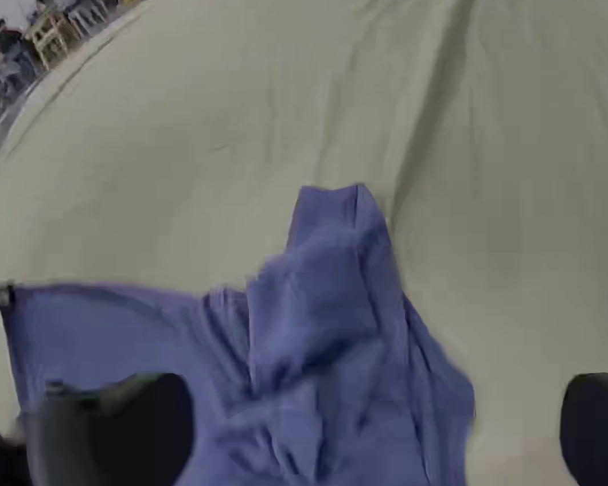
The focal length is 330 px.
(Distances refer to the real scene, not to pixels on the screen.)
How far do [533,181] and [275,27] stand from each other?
39.6 centimetres

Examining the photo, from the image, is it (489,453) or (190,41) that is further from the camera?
(190,41)

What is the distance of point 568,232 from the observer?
17.0cm

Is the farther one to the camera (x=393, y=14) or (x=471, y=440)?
(x=393, y=14)

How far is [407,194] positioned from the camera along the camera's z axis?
22.8cm

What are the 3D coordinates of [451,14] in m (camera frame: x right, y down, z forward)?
(0.158, -0.266, 0.286)

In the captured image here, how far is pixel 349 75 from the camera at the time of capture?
30.0cm

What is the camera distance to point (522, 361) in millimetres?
160

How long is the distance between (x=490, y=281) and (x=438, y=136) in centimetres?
12.4

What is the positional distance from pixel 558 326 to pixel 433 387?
0.089 meters

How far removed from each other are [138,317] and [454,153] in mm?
319

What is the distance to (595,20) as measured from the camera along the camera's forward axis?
21.0cm

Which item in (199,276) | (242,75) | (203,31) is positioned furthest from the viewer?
(203,31)

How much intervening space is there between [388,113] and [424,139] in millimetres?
45

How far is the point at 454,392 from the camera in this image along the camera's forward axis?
0.168 m

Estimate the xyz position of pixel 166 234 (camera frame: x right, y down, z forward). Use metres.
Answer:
(-0.141, -0.006, 0.317)

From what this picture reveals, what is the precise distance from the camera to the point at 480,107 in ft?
0.755

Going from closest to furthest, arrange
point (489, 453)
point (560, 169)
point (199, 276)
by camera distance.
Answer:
point (489, 453) < point (560, 169) < point (199, 276)

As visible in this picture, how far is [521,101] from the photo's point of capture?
0.217m

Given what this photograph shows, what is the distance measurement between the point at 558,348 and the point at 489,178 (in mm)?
131

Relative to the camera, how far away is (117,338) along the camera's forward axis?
0.298m

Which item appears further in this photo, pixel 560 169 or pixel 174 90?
pixel 174 90

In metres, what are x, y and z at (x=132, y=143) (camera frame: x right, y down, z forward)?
(-0.251, -0.133, 0.418)
